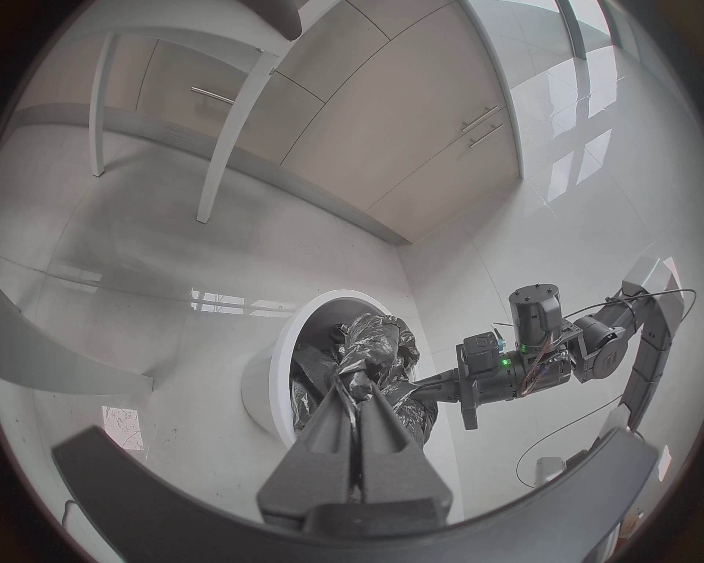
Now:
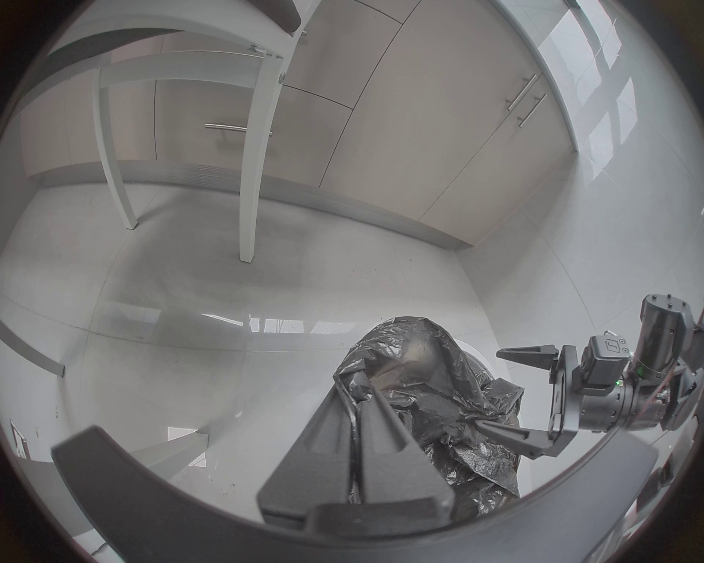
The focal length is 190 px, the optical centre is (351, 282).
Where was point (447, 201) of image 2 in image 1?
[393, 199]
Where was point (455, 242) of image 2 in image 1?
[397, 237]
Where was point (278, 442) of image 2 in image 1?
[217, 388]
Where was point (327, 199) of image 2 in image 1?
[285, 178]
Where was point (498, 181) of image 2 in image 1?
[442, 190]
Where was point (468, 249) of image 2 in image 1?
[407, 246]
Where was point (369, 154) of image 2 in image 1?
[330, 144]
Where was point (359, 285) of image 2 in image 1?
[302, 259]
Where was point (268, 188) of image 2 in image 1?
[232, 157]
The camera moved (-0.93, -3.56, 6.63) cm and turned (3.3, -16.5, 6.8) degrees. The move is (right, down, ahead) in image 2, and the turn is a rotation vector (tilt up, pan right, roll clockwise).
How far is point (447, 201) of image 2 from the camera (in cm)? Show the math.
Same point in image 1: (393, 199)
Lens distortion: too large to triangulate
Depth by eye ≈ 59.5 cm
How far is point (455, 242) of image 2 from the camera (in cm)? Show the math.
Same point in image 1: (397, 237)
Lens distortion: too large to triangulate
Depth by eye ≈ 88.8 cm
